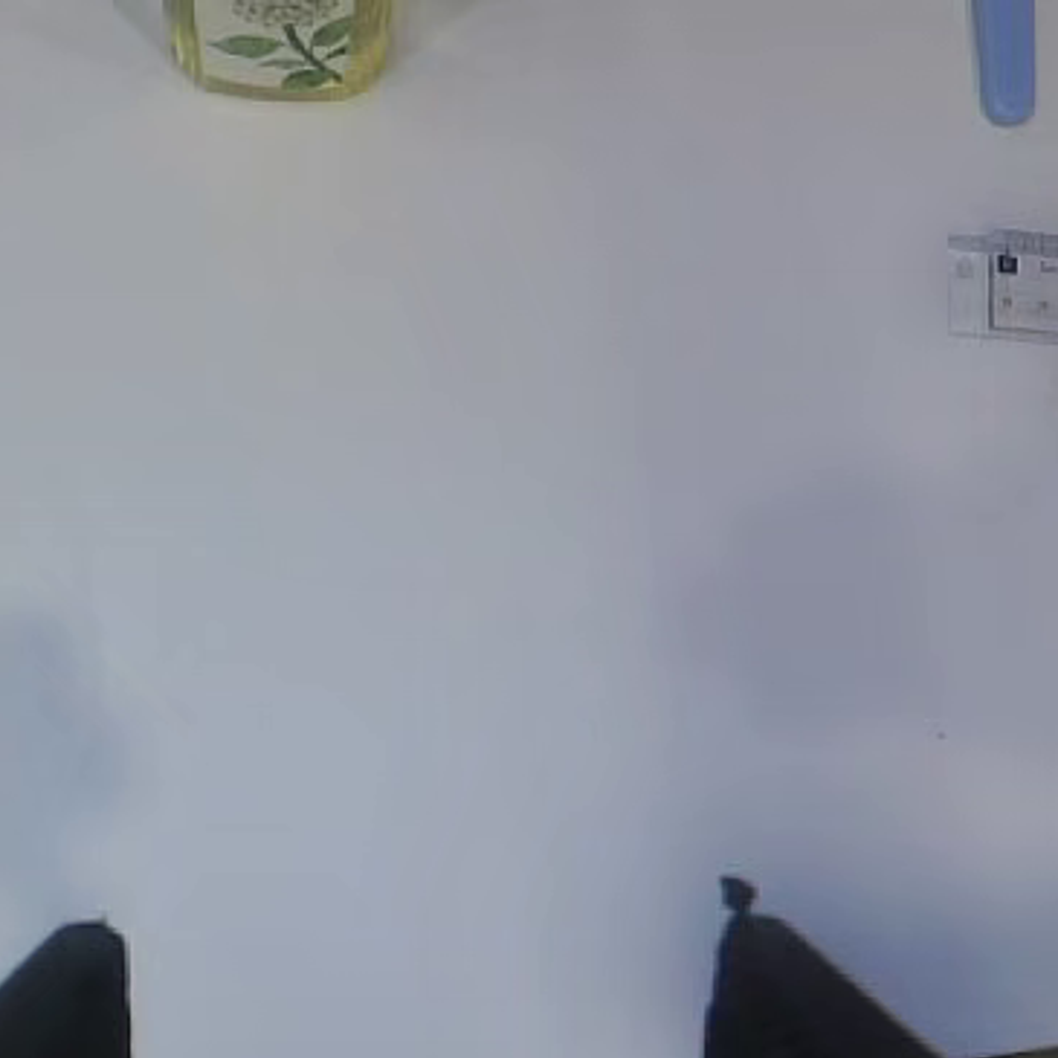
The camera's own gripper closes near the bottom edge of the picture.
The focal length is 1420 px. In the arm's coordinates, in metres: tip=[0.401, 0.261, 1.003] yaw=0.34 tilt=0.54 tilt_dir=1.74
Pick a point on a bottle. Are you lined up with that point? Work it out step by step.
Bottle: pixel (285, 50)
Spot straight below the gripper: (308, 935)
Error right in the image ≈ -0.011 m
Error up in the image ≈ 0.224 m
Image right, in the arm's axes = (cos(yaw), sin(yaw)) = (cos(0.34), sin(0.34)) = (0.943, 0.333)
Image up, in the arm's axes = (-sin(yaw), cos(yaw)) = (-0.333, 0.943)
Move = error right × image right + error up × image up = -0.011 × (0.943, 0.333) + 0.224 × (-0.333, 0.943) = (-0.085, 0.208) m
Target = tip + move = (0.401, 0.261) + (-0.085, 0.208) = (0.316, 0.469) m
Distance to move = √((-0.085)² + 0.208²) = 0.225 m
Lined up (within 0.02 m)? 0.225 ≥ 0.02, so no
